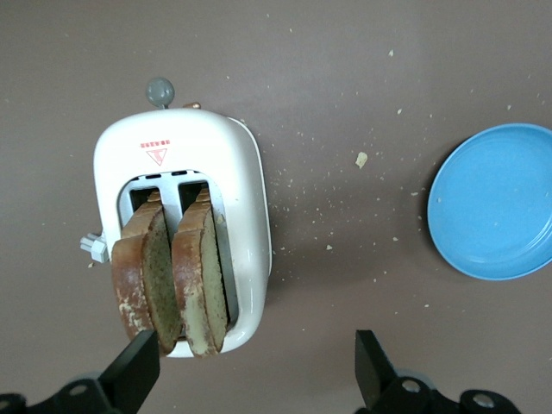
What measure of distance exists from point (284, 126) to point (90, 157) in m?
0.252

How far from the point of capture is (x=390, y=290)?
46.0cm

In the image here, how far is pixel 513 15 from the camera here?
394mm

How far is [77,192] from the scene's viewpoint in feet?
1.429

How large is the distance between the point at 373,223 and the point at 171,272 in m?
0.278

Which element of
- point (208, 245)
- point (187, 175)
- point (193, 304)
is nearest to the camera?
point (193, 304)

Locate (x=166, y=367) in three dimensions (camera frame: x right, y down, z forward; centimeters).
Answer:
(-16.5, 22.9, 48.5)

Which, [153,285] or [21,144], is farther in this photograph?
[21,144]

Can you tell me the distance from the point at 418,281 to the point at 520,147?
0.212 metres

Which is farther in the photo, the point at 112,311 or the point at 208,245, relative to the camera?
the point at 112,311

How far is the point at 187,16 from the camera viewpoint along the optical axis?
1.297 feet

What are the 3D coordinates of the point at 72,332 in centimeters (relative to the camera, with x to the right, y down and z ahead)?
(-29.6, 17.4, 47.4)

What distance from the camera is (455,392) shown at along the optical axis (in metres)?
0.491

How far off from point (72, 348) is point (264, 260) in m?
0.368

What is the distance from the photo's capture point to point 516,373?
48.4 centimetres

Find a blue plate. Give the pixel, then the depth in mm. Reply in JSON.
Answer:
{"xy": [497, 202], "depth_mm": 432}

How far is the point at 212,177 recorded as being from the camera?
26.9cm

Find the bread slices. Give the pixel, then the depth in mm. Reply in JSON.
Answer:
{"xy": [178, 276], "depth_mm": 211}

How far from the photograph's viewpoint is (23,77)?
40.9cm
